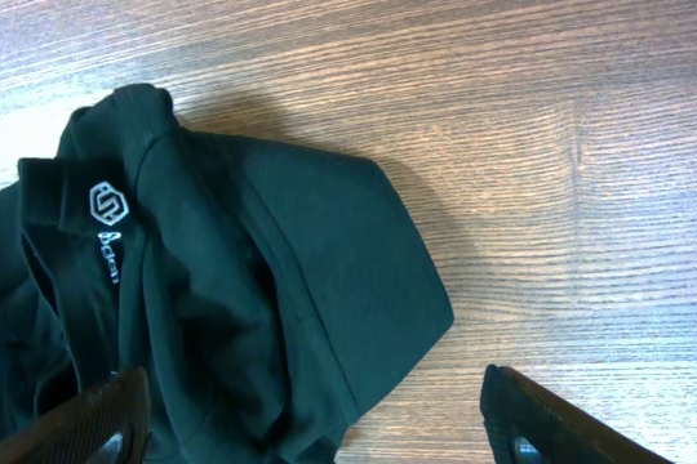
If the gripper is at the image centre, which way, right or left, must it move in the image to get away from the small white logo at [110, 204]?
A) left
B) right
B
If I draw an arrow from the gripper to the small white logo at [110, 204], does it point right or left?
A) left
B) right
A
